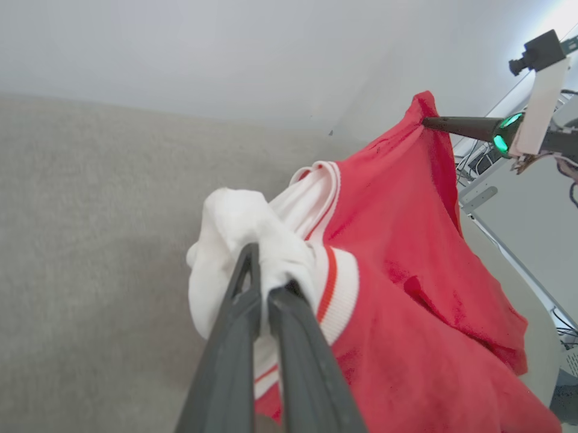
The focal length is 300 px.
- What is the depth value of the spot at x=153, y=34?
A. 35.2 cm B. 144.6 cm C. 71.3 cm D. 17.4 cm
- A
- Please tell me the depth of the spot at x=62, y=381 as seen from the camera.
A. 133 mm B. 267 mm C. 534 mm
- A
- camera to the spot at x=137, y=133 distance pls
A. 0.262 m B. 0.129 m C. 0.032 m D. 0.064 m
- A
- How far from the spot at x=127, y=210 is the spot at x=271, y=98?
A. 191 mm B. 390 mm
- B
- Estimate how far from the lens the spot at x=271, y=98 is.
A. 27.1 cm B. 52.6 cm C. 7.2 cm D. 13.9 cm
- B
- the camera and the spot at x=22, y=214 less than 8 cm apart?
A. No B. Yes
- A
